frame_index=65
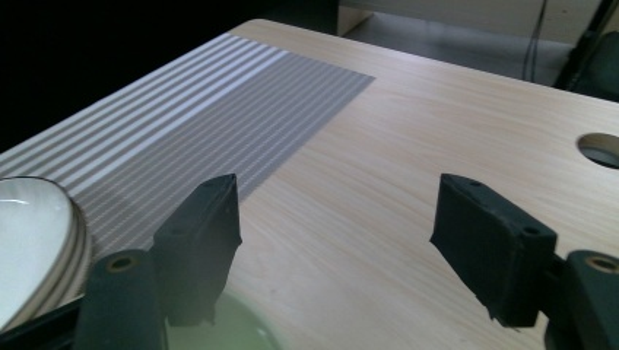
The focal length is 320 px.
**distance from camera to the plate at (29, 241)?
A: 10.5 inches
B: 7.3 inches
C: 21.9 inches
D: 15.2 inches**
A

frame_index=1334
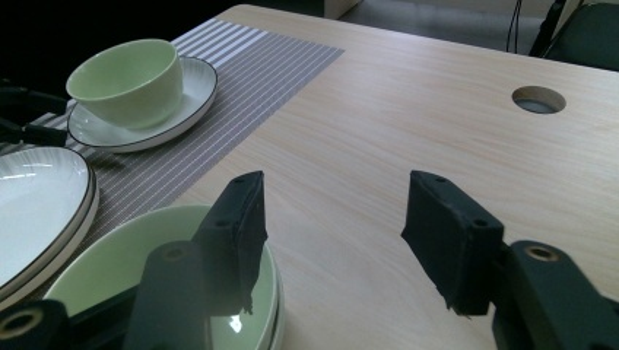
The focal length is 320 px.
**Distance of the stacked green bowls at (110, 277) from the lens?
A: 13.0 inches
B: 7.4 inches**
B

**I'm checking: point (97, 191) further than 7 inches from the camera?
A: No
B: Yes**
B

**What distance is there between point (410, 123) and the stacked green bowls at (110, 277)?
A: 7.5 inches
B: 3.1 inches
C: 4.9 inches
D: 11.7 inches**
D

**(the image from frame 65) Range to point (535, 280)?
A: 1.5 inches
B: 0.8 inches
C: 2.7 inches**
C

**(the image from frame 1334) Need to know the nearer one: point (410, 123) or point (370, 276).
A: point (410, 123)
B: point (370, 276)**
B

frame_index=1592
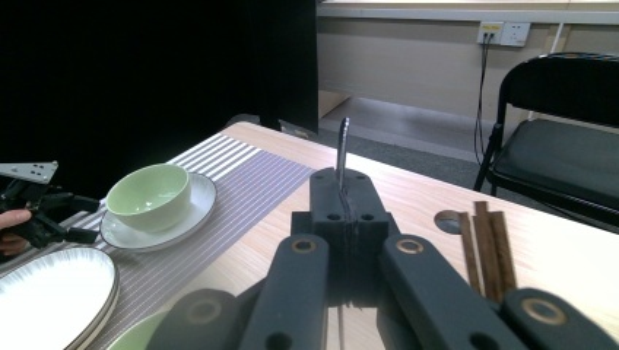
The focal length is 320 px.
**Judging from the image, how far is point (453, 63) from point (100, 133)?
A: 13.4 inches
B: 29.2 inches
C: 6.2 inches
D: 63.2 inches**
D

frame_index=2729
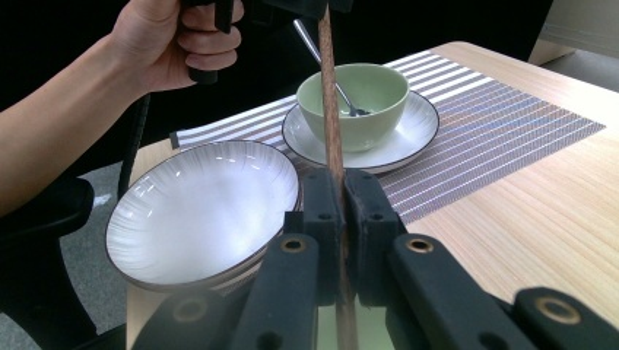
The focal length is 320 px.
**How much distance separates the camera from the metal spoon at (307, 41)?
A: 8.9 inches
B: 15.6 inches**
B

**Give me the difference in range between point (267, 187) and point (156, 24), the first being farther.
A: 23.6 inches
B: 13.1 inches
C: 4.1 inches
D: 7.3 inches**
C

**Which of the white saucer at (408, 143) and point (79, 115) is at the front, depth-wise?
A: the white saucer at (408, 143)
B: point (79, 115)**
B

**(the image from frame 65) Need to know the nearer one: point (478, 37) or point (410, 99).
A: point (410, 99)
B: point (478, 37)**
A

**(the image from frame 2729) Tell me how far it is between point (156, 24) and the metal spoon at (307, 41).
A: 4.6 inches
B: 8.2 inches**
B

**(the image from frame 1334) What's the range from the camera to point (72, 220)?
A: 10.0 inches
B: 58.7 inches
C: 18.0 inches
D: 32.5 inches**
A

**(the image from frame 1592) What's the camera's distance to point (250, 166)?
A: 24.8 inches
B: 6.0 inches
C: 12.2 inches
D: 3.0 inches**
A

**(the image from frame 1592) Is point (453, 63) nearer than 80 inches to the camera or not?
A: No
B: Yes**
B

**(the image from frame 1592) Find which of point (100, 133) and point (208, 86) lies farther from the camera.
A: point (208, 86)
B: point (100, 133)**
A

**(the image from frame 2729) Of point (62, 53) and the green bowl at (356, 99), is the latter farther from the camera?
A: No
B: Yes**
A

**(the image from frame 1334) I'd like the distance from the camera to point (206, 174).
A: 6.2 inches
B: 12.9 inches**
B

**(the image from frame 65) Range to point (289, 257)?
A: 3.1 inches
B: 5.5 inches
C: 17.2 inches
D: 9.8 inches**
D

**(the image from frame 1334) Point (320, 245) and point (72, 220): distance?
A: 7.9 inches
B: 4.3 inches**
A

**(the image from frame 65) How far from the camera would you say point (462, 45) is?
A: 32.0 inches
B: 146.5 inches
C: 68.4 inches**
C

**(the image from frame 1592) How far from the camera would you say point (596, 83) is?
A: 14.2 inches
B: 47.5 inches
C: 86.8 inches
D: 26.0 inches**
D

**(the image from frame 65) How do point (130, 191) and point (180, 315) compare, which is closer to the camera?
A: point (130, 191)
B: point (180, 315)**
B

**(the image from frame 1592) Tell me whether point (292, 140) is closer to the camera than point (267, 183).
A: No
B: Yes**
A

